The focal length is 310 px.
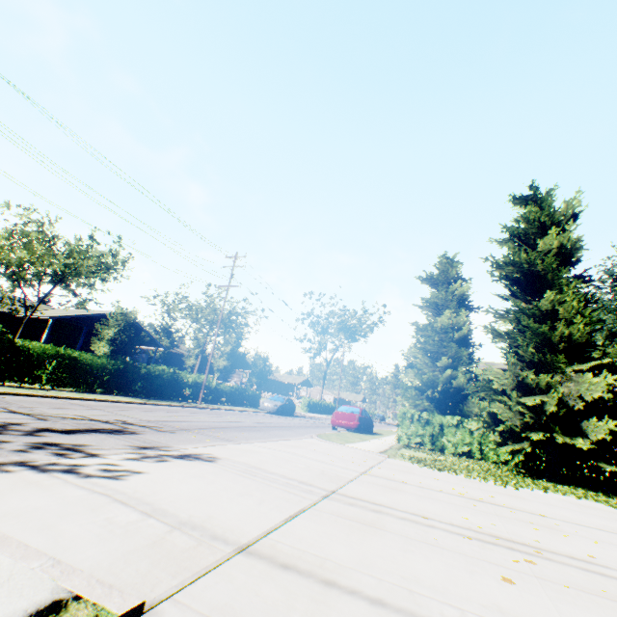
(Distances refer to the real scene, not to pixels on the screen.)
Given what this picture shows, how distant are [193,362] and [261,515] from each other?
38.8m

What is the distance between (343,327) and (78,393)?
45661mm

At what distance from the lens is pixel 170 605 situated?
1.92m

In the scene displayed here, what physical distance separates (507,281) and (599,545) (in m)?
11.2

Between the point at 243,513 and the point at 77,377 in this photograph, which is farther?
the point at 77,377

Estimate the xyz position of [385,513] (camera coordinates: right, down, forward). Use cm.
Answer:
(110, 294, 443)

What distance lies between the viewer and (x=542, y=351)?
11.8m

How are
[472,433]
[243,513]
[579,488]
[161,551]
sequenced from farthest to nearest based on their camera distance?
[472,433]
[579,488]
[243,513]
[161,551]

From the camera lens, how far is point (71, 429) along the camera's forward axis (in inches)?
260

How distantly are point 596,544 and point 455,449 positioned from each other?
11.0 metres

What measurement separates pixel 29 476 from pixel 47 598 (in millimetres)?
2524

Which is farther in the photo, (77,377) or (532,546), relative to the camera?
(77,377)

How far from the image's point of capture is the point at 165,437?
749cm

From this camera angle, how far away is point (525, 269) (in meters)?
12.8

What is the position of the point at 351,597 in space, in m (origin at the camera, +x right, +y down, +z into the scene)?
(0.32, 2.16, 2.31)

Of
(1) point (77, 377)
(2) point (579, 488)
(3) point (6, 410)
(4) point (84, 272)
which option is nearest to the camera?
(3) point (6, 410)

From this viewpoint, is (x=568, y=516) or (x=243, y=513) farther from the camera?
(x=568, y=516)

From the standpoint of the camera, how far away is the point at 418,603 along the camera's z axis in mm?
2371

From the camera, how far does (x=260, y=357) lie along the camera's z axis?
37.0 m

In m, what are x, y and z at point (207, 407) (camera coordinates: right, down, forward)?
(-6.61, 6.49, 20.25)

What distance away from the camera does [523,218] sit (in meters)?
14.2

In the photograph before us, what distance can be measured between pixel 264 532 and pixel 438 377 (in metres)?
17.4

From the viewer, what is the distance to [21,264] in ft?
58.1
